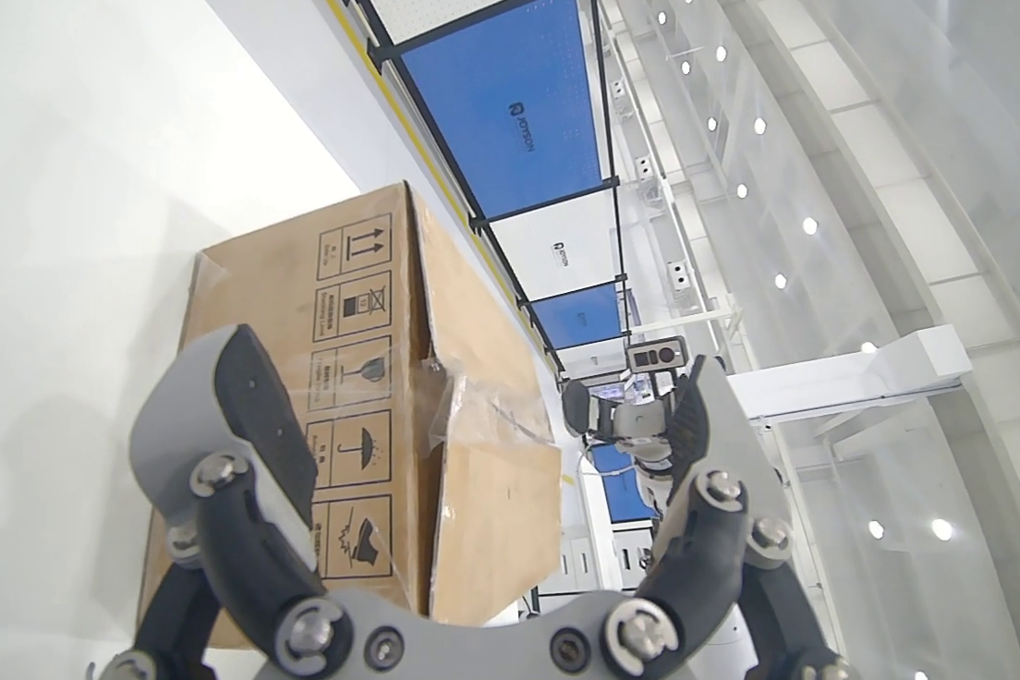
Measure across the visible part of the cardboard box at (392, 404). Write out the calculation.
Real size ≈ 27.7 cm
Endpoints: (285, 221), (509, 603)
Size in pixels = √((509 − 285)² + (603 − 221)²) = 443 px
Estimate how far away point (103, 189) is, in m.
0.244
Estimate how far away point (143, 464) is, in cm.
7.8
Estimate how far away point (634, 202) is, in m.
6.494
